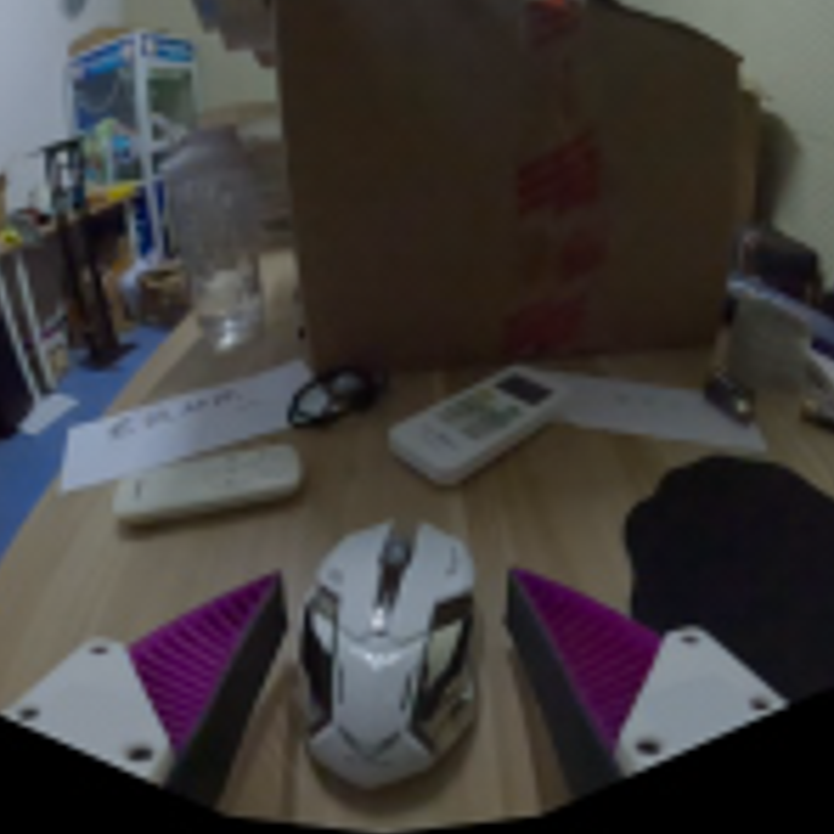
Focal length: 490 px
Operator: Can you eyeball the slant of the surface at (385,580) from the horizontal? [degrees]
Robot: about 8°
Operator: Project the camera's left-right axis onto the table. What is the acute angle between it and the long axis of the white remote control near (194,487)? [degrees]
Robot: about 19°
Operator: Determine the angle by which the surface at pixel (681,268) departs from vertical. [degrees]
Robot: about 1°
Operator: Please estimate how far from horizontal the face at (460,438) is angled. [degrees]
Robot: about 2°
